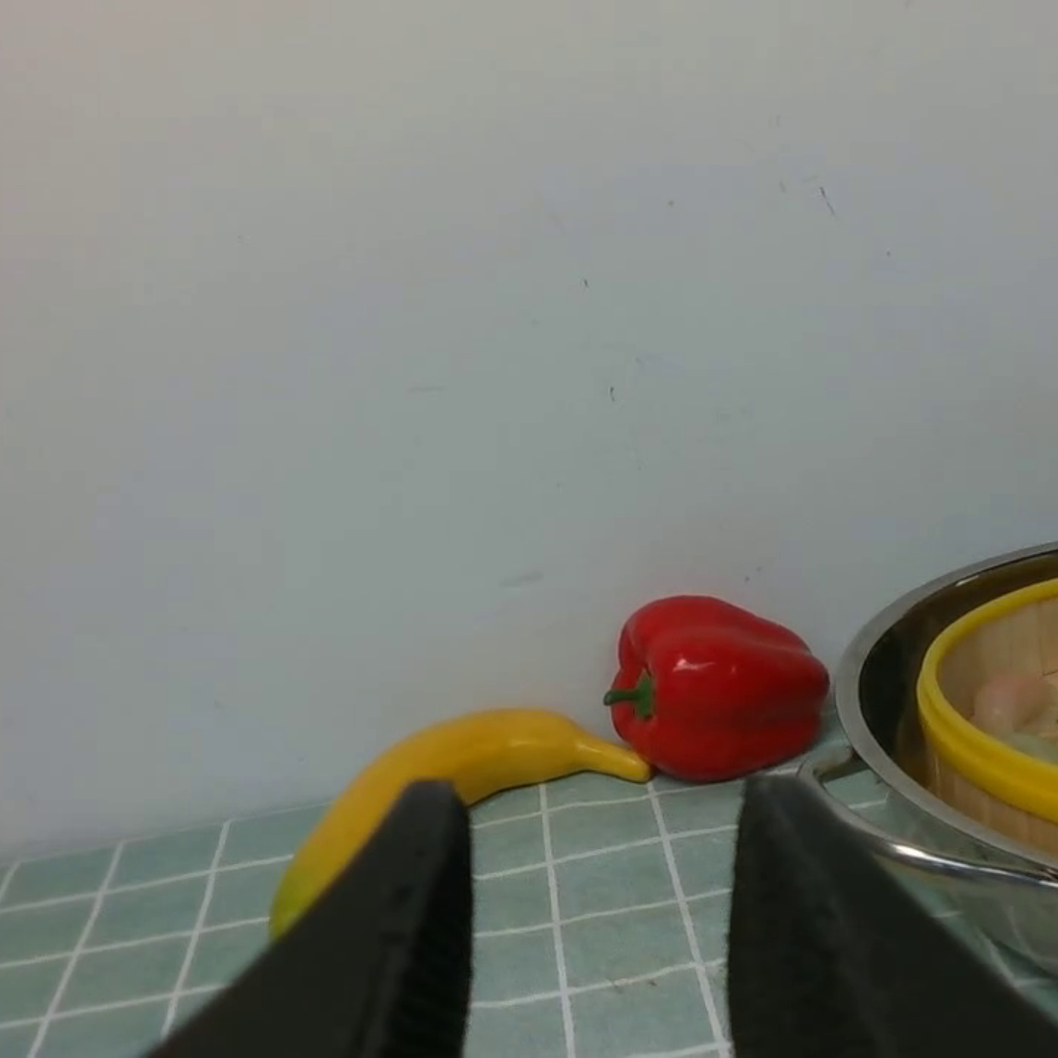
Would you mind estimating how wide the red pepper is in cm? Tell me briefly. Around 9.3 cm across.
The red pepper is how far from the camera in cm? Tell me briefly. The camera is 56.8 cm from the red pepper.
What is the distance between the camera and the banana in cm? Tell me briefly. Close to 60.5 cm.
